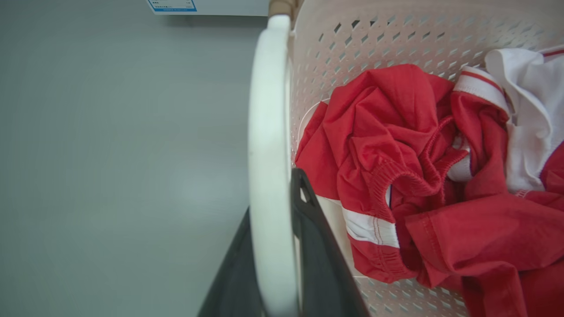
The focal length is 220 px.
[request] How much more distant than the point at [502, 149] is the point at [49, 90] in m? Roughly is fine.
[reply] 0.07 m
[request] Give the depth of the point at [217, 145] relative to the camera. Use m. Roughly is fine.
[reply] 0.25 m
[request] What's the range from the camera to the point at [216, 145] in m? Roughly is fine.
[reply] 0.25 m
